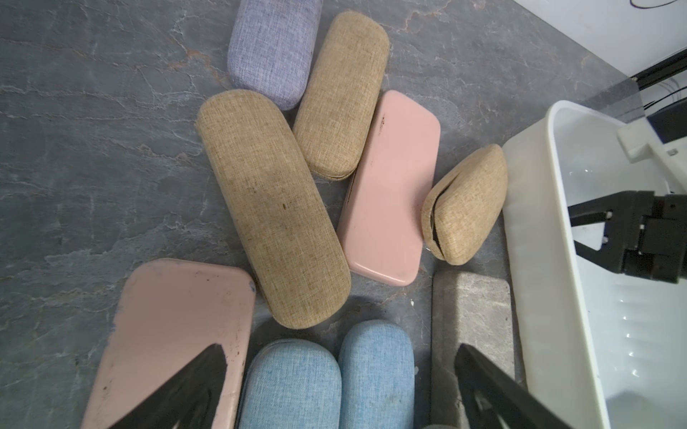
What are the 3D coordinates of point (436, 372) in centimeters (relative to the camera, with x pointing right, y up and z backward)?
(8.3, -12.6, -20.8)

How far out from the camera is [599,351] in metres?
0.310

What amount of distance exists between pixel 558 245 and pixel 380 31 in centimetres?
24.8

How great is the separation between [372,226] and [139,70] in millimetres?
203

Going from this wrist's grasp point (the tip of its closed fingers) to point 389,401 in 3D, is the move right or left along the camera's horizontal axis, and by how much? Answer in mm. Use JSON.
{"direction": "right", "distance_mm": 33}

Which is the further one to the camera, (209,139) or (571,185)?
(571,185)

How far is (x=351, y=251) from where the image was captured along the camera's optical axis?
179 millimetres

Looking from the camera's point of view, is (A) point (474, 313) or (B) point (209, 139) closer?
(B) point (209, 139)

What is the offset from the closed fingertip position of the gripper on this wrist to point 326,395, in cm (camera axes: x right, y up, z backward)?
(-0.9, -5.4, -5.4)

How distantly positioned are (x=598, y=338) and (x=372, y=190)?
0.374 metres

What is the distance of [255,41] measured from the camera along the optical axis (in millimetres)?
174

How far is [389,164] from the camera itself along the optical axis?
20.5cm

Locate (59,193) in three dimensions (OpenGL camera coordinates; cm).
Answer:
(-17.2, 1.4, -14.6)

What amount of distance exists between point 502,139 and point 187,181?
1.199 ft

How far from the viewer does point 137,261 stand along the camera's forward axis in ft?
0.506

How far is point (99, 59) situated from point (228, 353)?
0.207 metres

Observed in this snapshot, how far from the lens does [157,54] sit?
0.182 metres

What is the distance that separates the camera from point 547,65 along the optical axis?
406 mm

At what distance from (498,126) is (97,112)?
414mm

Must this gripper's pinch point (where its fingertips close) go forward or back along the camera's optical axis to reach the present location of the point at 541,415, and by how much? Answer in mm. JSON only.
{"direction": "back", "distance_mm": 35}

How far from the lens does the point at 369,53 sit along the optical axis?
0.214 metres

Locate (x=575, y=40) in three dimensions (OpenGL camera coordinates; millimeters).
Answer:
(487, 345, -500)

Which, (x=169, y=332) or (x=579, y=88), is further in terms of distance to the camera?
(x=579, y=88)

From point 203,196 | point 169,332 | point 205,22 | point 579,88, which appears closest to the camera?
point 169,332

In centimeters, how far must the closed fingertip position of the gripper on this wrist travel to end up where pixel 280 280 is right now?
6.9

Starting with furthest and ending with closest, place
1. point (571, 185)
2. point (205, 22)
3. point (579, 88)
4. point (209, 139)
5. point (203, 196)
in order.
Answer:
point (579, 88) > point (571, 185) > point (205, 22) > point (203, 196) > point (209, 139)

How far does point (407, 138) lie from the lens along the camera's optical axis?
0.219 m
